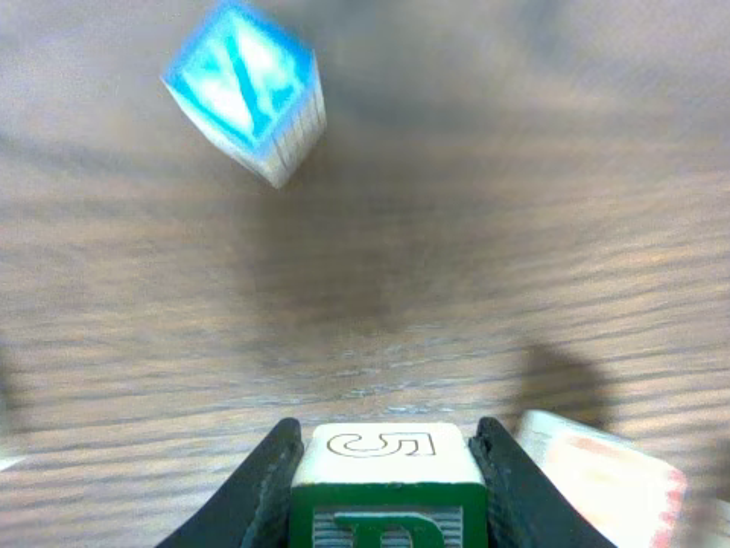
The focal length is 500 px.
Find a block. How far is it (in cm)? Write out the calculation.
Position in the image: (387, 484)
Endpoints: (292, 485), (484, 485)
Size in pixels = 484 − 292 = 192 px
True size ≈ 2.8 cm
Depth = focal length × true size ÷ size in pixels = 500 × 2.8 ÷ 192 = 7.3 cm
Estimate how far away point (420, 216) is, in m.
0.165
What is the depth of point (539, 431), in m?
0.146
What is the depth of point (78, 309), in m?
0.159
